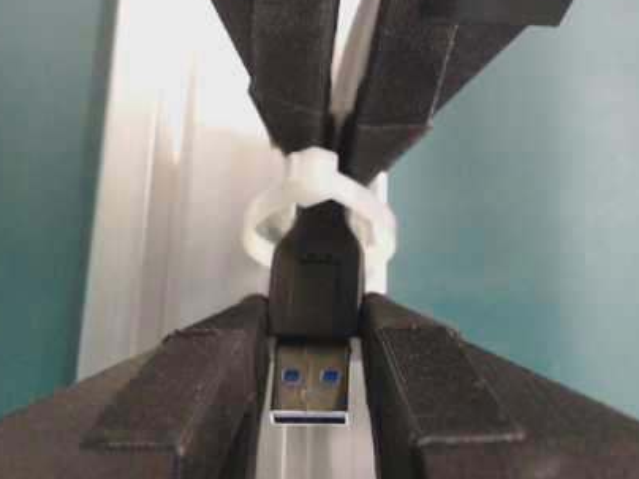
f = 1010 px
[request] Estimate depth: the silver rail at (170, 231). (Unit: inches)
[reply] ~8.6 in
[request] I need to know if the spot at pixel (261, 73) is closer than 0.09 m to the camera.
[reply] No
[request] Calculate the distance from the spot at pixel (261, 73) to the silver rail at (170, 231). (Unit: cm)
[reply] ~8.7 cm
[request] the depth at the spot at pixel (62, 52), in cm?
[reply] ~24.7 cm
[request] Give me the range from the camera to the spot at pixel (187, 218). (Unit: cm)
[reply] ~21.9 cm
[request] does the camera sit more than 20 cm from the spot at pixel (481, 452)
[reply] No
